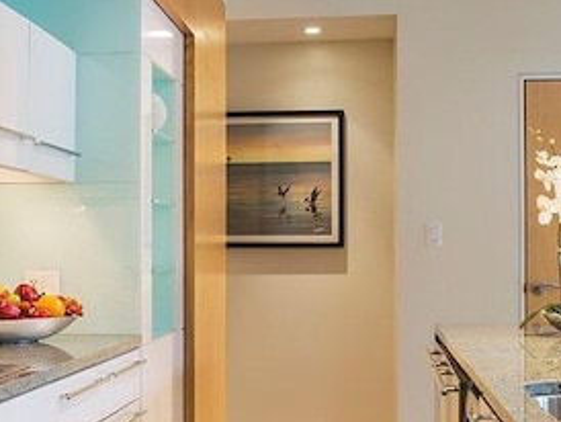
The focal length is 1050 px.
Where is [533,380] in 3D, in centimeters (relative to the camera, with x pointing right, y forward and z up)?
(50, 209, -33)

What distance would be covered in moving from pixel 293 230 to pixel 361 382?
34.7 inches

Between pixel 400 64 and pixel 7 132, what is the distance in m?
2.70

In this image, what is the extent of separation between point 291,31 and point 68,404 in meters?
3.28

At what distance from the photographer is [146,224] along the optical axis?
3.40m

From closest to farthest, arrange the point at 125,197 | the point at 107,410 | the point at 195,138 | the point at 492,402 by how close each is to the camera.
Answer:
the point at 492,402
the point at 107,410
the point at 125,197
the point at 195,138

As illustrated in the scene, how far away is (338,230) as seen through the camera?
559 centimetres

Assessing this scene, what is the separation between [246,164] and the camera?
223 inches

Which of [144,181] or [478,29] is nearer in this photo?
[144,181]

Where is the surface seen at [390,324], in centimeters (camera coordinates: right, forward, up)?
(58, 559, -60)

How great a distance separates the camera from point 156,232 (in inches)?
150

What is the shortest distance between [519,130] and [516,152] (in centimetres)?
11

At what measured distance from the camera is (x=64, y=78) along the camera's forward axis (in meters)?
3.25

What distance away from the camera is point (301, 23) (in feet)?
17.1

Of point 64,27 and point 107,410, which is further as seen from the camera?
point 64,27

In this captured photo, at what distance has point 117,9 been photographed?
3387 millimetres

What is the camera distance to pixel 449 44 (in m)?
5.08

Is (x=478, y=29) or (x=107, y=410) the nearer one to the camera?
(x=107, y=410)

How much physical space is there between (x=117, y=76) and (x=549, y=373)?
1756 mm

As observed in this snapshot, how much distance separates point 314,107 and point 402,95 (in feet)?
2.25

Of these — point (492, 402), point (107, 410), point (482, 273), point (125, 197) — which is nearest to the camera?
point (492, 402)

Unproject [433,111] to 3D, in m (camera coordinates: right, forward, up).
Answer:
(0.72, 5.06, 0.46)

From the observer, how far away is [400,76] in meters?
5.07
